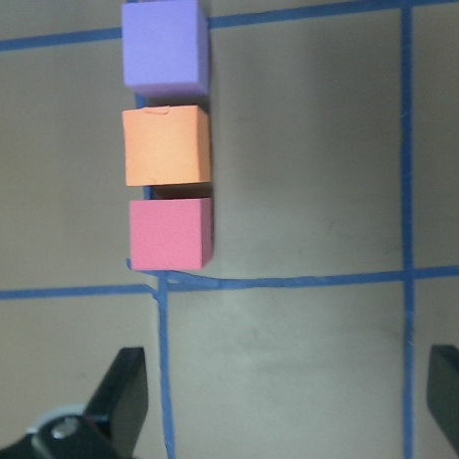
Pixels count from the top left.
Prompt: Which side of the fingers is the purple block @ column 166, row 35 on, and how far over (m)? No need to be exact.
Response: Left: 0.08 m

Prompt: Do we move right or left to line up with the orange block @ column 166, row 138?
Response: Left

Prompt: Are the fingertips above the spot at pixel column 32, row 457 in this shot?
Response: Yes

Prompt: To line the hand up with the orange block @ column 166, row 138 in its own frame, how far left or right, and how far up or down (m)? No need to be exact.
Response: Left: 0.09 m, then up: 0.07 m

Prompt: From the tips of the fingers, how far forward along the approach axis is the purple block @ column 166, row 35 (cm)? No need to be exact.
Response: 24 cm

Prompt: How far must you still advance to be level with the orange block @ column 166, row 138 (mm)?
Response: 238 mm

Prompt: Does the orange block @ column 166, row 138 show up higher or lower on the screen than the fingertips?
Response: Higher

